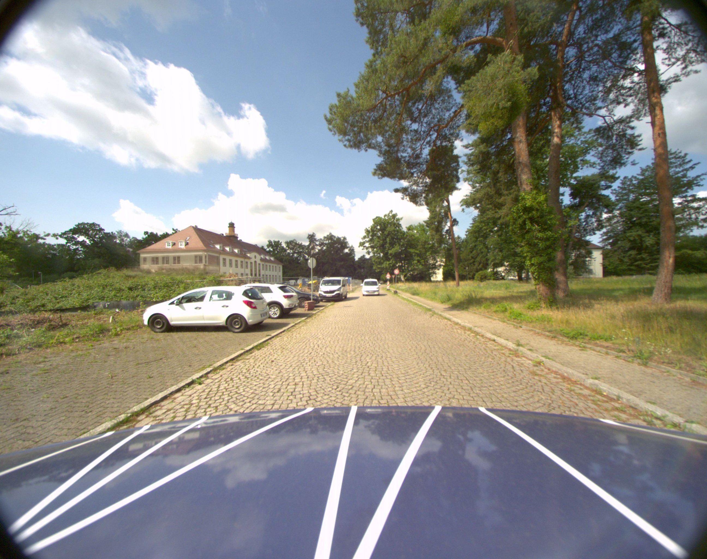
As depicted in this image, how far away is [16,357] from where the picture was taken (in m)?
5.62

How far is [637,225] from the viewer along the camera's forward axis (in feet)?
191

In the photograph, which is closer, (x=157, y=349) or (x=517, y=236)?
(x=157, y=349)

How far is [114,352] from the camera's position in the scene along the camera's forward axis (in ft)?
20.4

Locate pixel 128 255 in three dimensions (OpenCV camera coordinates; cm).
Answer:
(-7304, -858, 7992)

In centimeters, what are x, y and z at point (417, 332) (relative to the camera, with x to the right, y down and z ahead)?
(200, 159, 796)

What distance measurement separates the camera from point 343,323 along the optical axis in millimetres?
9867

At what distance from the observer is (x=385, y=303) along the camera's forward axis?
58.7 ft

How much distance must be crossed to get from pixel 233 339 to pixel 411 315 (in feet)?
24.6

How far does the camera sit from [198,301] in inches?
366

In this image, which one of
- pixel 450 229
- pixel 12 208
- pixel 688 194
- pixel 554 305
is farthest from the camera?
pixel 688 194

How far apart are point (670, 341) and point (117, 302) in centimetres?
2448

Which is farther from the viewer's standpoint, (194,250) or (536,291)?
(194,250)

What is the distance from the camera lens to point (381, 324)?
9.28 metres

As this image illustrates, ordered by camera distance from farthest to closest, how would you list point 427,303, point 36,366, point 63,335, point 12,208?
point 12,208 → point 427,303 → point 63,335 → point 36,366

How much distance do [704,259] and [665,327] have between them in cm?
9370

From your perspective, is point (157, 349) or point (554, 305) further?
point (554, 305)

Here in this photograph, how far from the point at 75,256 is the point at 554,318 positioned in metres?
105

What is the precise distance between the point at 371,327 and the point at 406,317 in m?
2.86

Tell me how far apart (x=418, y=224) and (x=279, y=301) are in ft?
229

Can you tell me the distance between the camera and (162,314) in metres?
7.84

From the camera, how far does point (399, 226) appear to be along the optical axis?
186 feet

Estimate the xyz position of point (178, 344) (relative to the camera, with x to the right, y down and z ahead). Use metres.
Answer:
(-5.00, 1.77, 7.04)
